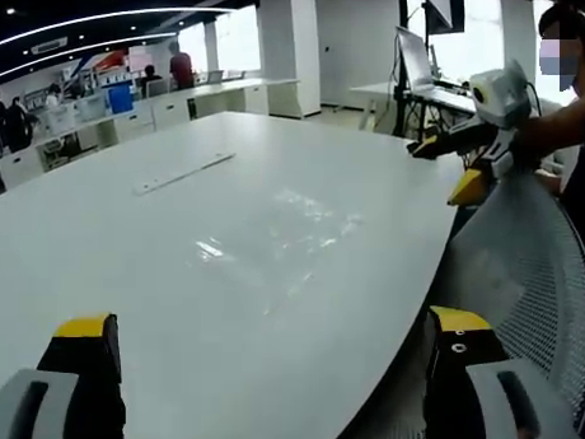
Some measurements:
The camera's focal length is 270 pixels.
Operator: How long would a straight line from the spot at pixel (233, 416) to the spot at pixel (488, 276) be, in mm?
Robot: About 305 millimeters
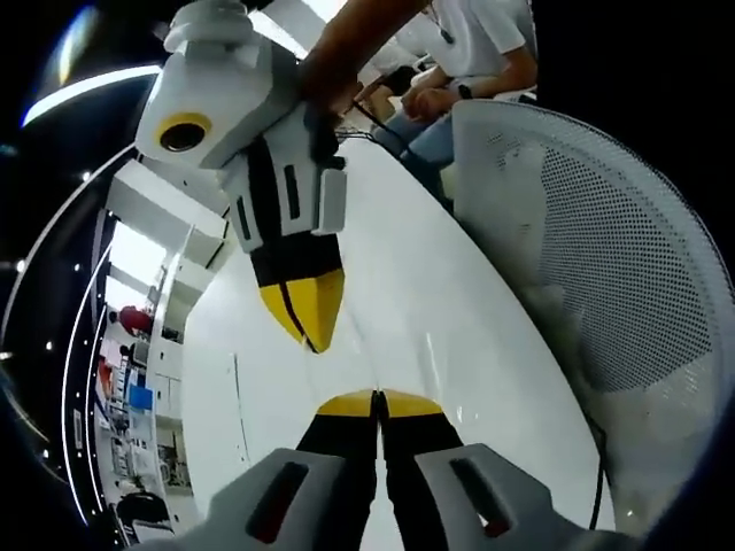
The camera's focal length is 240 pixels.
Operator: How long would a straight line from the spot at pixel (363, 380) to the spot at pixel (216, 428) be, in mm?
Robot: About 546 millimeters
